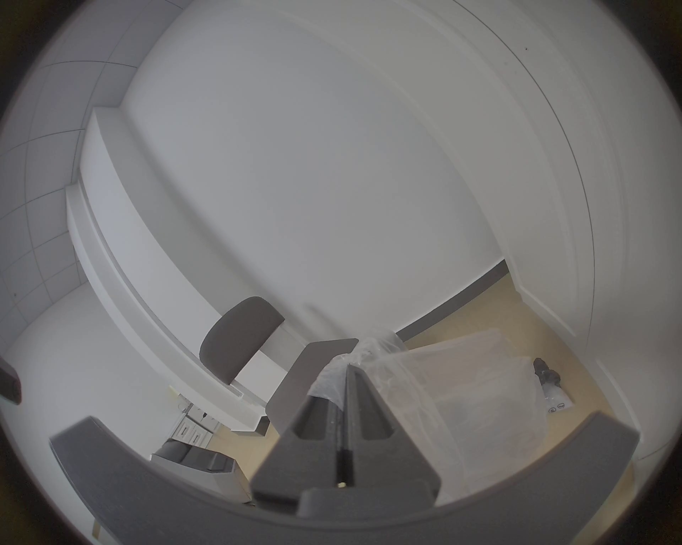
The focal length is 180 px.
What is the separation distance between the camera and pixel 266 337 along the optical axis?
749mm

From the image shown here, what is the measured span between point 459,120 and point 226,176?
3.123 ft

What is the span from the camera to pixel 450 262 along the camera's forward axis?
78.4 centimetres

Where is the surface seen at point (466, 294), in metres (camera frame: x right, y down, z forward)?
(0.648, 0.110, 0.833)

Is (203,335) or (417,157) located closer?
(417,157)

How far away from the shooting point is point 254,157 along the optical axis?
0.70m

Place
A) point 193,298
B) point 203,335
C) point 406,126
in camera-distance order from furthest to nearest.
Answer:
point 203,335
point 193,298
point 406,126

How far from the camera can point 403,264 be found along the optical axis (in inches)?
32.36

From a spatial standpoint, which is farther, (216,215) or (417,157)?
(216,215)

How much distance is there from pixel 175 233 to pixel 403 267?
1.17 m

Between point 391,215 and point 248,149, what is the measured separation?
71.6 cm

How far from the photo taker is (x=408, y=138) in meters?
0.60

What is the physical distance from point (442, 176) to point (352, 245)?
1.590ft

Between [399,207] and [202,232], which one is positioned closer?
[399,207]

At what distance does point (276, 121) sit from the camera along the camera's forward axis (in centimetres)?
62.3

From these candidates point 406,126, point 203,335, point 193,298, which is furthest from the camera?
point 203,335

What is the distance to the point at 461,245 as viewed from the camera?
2.440 feet

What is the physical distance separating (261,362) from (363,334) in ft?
1.86

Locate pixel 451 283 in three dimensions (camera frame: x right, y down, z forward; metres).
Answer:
(0.546, 0.051, 0.826)

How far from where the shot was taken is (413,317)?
93.2 cm

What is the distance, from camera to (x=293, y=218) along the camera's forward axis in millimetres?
801

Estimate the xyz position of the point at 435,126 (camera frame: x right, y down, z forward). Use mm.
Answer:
(252, -394, 376)

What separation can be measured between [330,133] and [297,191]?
282 millimetres
